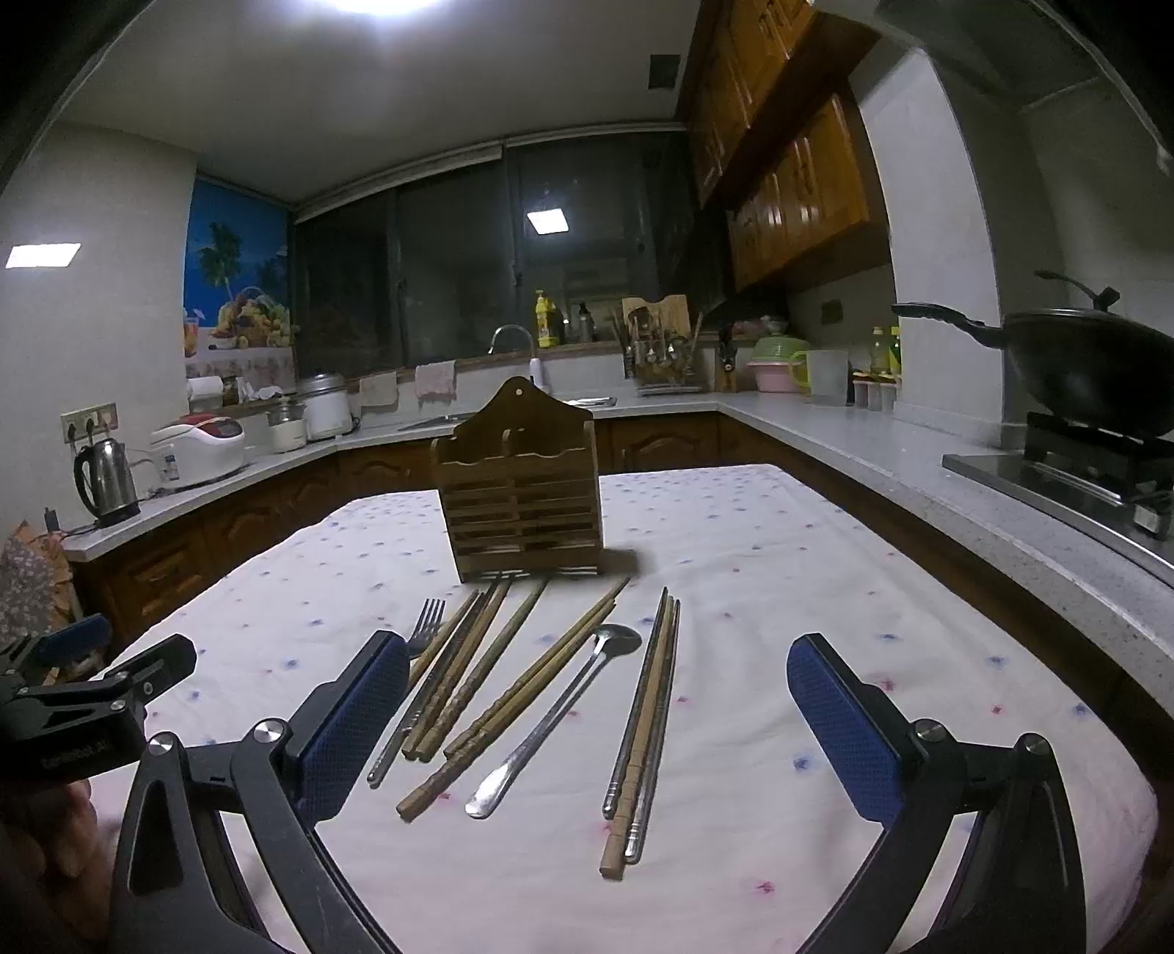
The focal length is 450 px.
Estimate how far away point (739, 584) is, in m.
0.357
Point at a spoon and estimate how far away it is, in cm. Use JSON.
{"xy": [613, 641], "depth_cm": 30.3}
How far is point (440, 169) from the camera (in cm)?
178.3
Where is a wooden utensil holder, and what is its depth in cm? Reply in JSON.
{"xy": [515, 475], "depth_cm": 38.9}
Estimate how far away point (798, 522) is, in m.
0.464
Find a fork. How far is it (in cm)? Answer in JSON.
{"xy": [425, 630], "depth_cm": 33.1}
